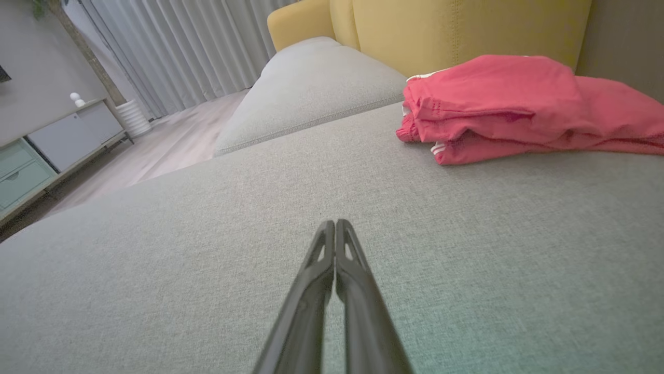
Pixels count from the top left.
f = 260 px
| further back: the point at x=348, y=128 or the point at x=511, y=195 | point at x=348, y=128 |
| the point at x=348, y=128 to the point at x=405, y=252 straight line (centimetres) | 25 |
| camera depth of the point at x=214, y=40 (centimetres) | 304 |
